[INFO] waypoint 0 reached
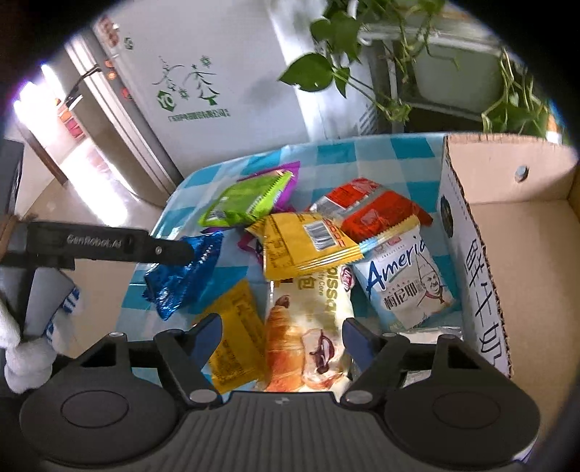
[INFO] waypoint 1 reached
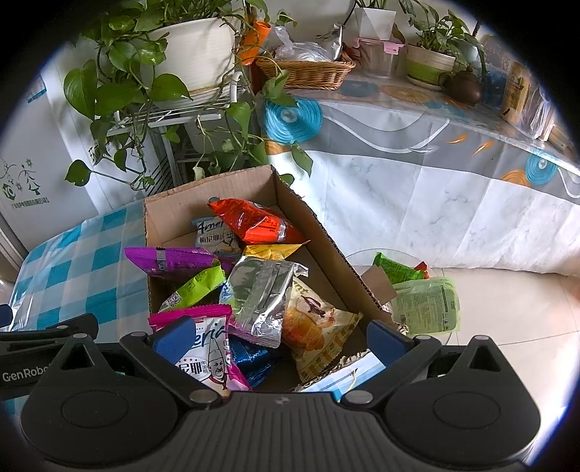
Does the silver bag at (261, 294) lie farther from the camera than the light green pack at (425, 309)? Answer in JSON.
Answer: {"estimate": false}
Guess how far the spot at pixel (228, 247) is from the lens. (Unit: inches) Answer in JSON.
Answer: {"estimate_in": 12.9}
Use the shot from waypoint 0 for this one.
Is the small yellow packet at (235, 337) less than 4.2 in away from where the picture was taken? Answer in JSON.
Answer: {"estimate": false}
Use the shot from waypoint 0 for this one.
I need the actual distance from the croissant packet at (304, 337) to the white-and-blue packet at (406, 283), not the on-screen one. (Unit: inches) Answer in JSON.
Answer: {"estimate_in": 3.3}
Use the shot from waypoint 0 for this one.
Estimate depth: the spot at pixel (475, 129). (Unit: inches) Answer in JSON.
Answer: {"estimate_in": 16.4}
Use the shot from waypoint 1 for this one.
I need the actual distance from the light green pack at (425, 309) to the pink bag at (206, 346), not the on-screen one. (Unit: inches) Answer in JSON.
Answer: {"estimate_in": 16.6}
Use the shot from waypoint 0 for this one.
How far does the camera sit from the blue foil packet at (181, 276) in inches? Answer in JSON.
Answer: {"estimate_in": 8.6}
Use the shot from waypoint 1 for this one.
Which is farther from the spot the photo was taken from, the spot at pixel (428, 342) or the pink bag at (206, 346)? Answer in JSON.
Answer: {"estimate": "pink bag at (206, 346)"}
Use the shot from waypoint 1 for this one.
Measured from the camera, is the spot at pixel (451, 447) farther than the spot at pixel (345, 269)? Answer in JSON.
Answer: {"estimate": false}
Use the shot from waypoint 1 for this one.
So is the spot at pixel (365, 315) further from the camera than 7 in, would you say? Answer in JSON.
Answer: {"estimate": true}
